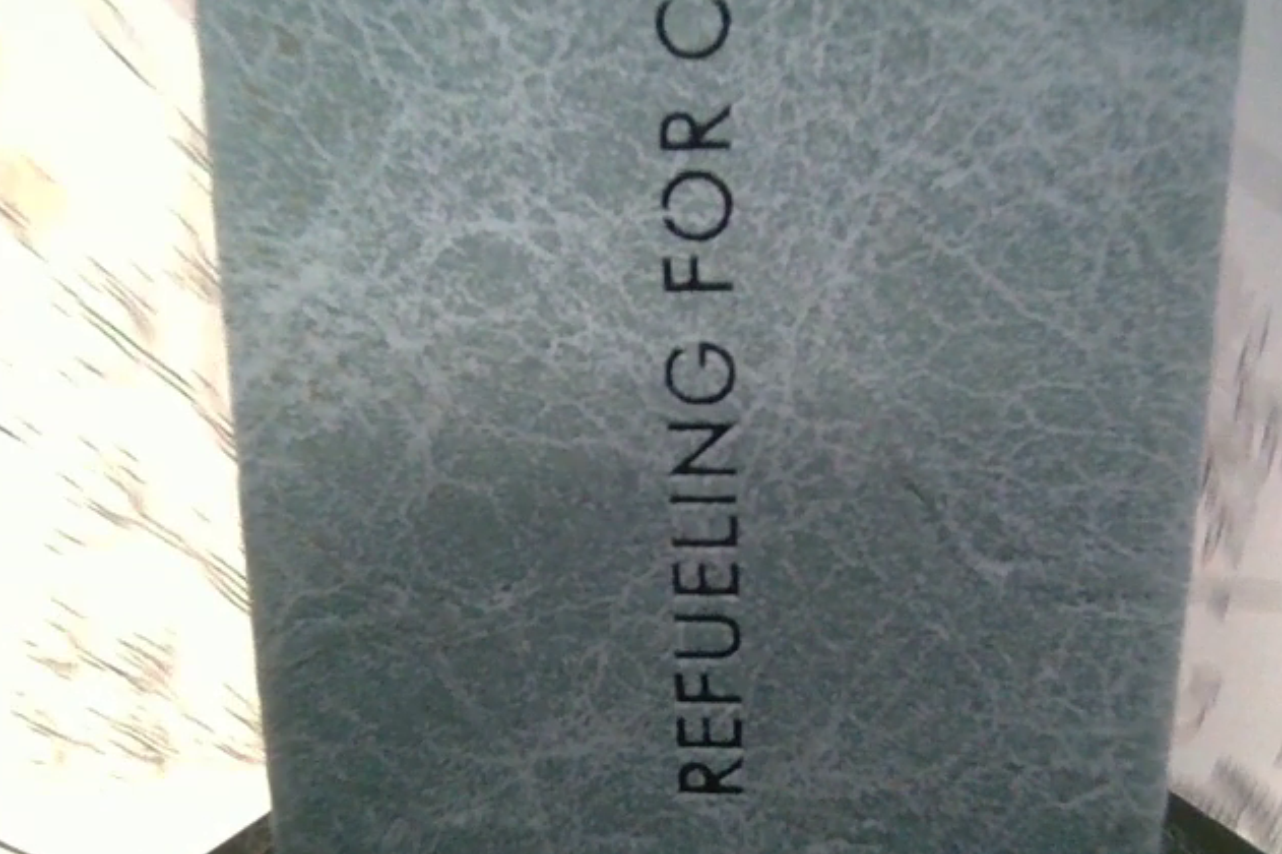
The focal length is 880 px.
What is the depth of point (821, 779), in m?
0.06
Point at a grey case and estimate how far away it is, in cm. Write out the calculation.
Pixel: (722, 419)
Edges: (244, 485), (1193, 485)
Size in the image = 1193 − 244 = 949 px
Physical size ≈ 6.3 cm
Depth = focal length × physical size / size in the image = 880 × 6.3 / 949 = 5.8 cm
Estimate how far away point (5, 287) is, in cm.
11.1
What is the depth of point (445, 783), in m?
0.06
